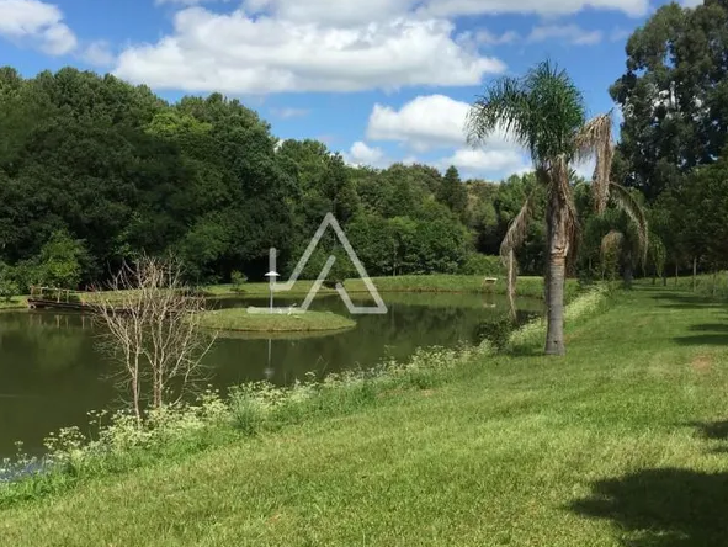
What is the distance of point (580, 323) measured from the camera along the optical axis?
86.9 feet

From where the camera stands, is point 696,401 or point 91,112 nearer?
point 696,401

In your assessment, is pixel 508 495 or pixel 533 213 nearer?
pixel 508 495

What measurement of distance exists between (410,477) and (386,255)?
59.5 meters

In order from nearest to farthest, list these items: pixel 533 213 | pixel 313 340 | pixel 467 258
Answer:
pixel 533 213
pixel 313 340
pixel 467 258

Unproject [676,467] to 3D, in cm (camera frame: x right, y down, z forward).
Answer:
(279, 174, 705)

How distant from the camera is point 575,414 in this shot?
31.0 feet

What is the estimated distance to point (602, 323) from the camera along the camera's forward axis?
25.1m

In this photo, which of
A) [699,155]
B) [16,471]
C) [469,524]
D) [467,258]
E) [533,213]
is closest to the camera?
[469,524]

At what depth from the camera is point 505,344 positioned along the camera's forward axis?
19830 millimetres

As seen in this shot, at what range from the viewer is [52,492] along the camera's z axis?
8109mm

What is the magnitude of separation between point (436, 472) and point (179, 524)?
2428 millimetres

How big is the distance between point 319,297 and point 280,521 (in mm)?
49848

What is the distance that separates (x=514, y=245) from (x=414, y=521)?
1185 centimetres

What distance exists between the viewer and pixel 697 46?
5295 centimetres

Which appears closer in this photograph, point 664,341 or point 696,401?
point 696,401

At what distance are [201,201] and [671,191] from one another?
31.5 metres

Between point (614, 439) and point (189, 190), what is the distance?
48.6 meters

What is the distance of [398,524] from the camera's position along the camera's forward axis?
231 inches

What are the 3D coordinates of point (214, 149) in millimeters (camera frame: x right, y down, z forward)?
(-11349, -9417, 57416)

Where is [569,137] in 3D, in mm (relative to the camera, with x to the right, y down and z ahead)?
(4287, -2851, 16238)

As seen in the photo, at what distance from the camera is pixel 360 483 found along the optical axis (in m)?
7.03

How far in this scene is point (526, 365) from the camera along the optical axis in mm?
15502
